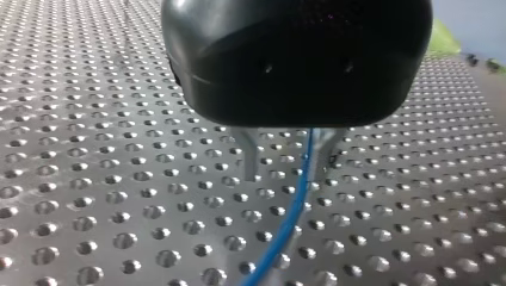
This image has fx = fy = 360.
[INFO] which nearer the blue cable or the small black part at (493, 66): The blue cable
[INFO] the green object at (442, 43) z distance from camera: 62 centimetres
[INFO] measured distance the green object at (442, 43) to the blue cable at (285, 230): 58 centimetres
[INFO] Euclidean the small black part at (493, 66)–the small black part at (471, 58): 3 centimetres
